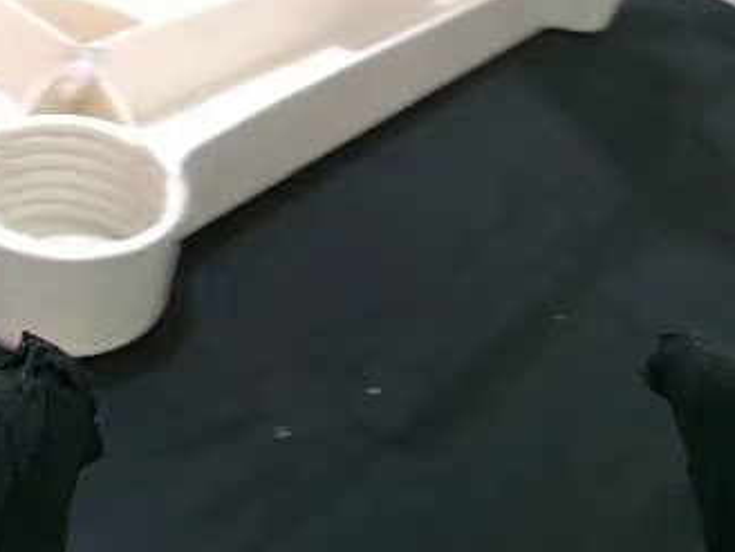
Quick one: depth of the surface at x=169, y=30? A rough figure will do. 0.26 metres
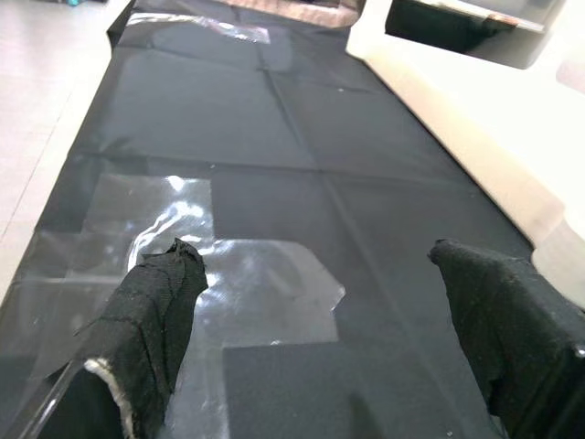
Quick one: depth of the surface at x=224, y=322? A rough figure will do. 0.16 metres
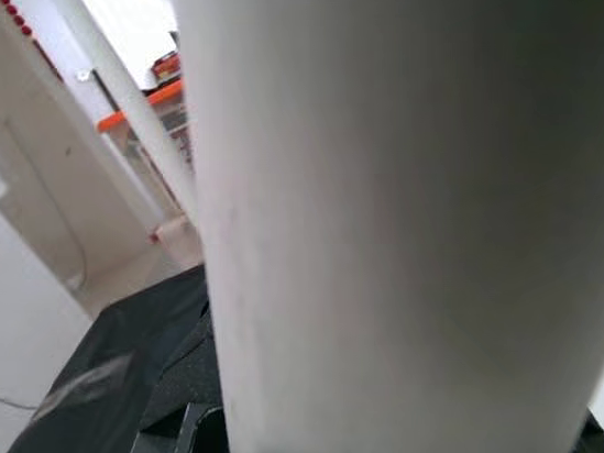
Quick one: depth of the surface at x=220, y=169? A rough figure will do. 0.05 metres
